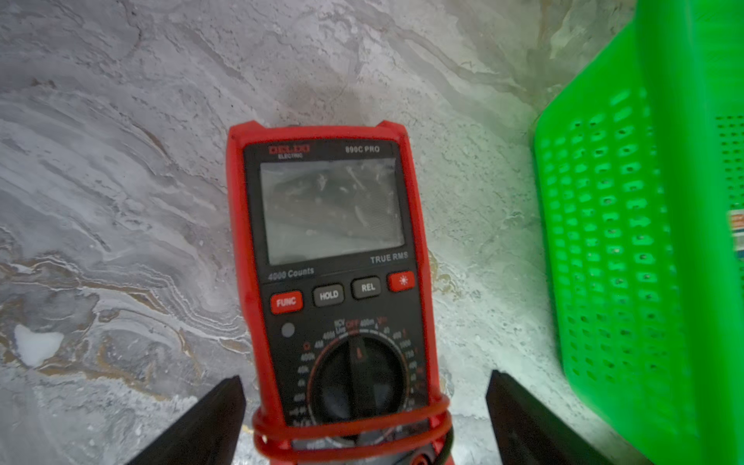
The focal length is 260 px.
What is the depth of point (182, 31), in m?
0.149
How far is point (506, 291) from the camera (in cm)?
17.1
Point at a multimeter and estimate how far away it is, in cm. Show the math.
Location: (331, 254)
Edges: (240, 303), (430, 283)
Span in pixels = sqrt((430 - 240)^2 + (303 - 283)^2) = 191 px
Physical span ≈ 7.5 cm
Depth = focal length * physical span / span in pixels = 260 * 7.5 / 191 = 10.2 cm
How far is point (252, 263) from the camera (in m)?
0.097
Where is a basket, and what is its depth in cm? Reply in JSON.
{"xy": [639, 133], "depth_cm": 10.2}
